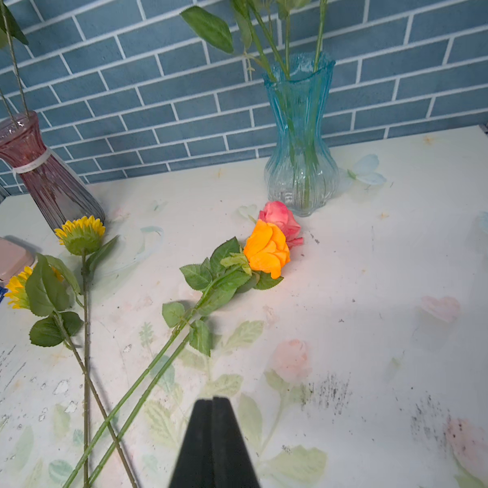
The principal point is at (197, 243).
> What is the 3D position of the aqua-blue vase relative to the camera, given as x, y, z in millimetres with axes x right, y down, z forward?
(136, -109, 393)
